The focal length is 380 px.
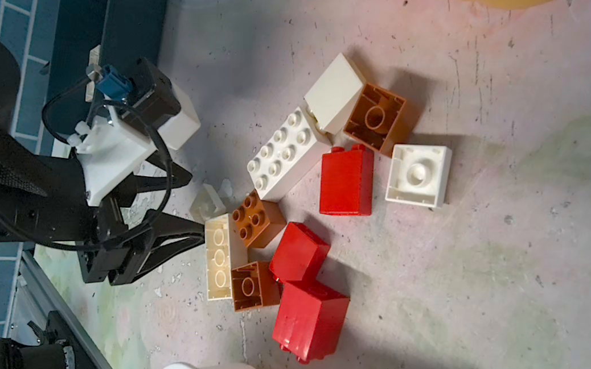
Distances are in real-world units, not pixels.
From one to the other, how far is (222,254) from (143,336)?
175mm

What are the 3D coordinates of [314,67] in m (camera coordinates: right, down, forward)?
(0.014, -0.082, 0.303)

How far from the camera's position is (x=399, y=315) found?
230 mm

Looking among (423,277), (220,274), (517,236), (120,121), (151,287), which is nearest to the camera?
(517,236)

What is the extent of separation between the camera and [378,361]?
0.766ft

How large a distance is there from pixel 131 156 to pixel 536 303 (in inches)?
9.93

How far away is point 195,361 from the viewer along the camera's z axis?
13.69 inches

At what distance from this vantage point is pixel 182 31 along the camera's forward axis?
435 millimetres

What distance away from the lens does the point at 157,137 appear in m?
0.253

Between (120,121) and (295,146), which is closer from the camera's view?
(120,121)

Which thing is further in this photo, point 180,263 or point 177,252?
point 180,263

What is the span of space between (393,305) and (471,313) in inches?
1.80

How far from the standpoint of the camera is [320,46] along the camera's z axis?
30.2 cm

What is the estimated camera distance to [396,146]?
0.232 metres

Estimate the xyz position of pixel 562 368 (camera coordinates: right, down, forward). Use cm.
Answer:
(12.6, 8.1, 17.6)

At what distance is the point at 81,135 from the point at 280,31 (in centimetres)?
17.4

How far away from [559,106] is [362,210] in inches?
4.48

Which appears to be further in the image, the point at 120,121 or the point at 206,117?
the point at 206,117

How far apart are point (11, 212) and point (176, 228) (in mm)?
107

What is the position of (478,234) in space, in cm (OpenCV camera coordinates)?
(10.0, 2.6, 20.9)

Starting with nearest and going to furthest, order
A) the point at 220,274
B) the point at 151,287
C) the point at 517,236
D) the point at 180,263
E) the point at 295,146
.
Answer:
the point at 517,236 < the point at 295,146 < the point at 220,274 < the point at 180,263 < the point at 151,287

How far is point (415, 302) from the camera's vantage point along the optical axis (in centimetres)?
22.5

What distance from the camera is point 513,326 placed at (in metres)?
0.191
